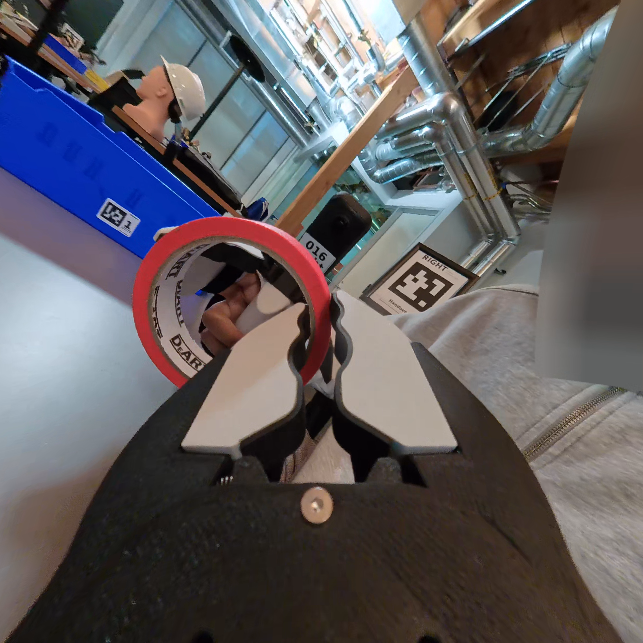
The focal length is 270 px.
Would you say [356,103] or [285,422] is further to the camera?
[356,103]

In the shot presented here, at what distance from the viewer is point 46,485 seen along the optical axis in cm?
12.1

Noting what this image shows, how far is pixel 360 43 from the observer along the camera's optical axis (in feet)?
10.23

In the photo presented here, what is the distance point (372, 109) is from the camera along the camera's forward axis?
2714mm

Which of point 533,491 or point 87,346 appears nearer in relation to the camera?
point 533,491

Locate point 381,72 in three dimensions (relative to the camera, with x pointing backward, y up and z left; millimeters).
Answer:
(-2579, 2377, -575)

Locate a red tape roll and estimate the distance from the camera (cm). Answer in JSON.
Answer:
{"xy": [243, 228], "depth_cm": 11.5}

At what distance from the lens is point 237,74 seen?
2.64 metres

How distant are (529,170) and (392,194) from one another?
2012 millimetres

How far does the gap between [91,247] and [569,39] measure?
11.693ft

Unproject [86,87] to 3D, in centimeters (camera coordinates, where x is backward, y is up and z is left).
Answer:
(-283.1, 245.5, 246.9)

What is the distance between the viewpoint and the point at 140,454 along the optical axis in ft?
0.20

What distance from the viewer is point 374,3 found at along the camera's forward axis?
2.04 m

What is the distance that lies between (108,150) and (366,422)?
1.369ft

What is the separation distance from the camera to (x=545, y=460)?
21.5 centimetres

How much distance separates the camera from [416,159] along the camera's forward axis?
335.8 centimetres

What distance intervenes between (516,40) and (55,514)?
385.3 centimetres

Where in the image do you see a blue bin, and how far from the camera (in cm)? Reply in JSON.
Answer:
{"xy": [69, 156], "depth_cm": 30.8}

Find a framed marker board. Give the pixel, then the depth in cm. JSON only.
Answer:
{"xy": [421, 282], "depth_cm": 92.0}

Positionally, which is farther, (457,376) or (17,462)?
(457,376)
